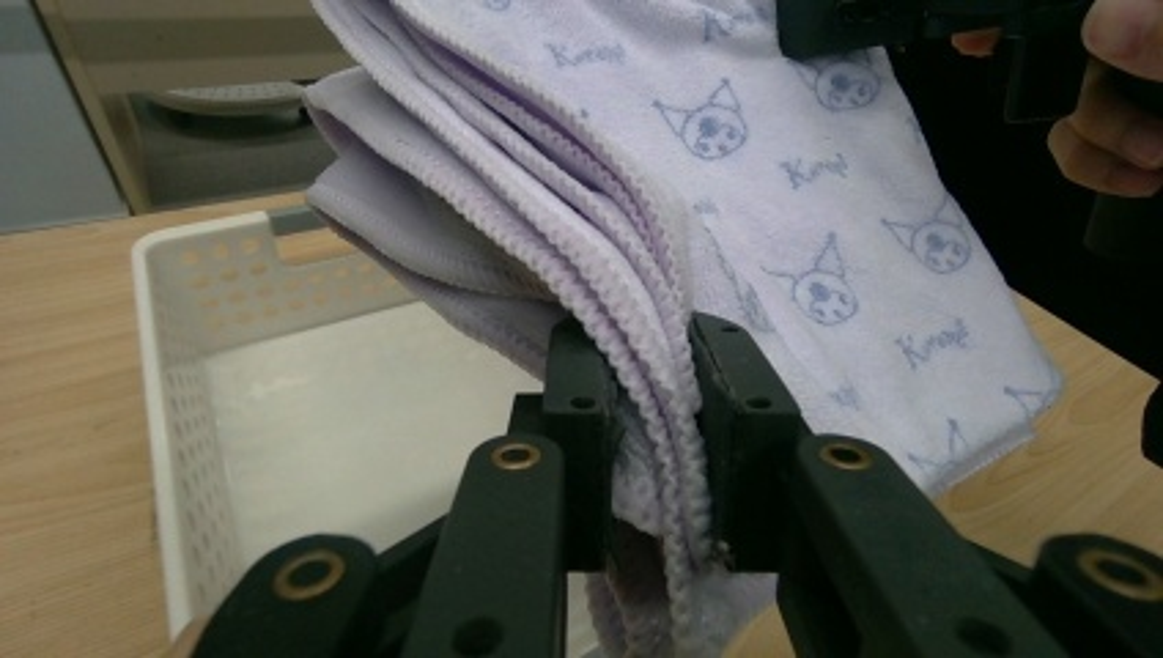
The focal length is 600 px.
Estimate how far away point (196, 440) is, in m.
0.267
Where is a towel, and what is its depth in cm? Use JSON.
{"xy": [607, 171], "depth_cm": 11.3}
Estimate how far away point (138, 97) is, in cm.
176.3
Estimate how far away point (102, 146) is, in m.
1.173
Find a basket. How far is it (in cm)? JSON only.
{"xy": [308, 374], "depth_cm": 35.5}
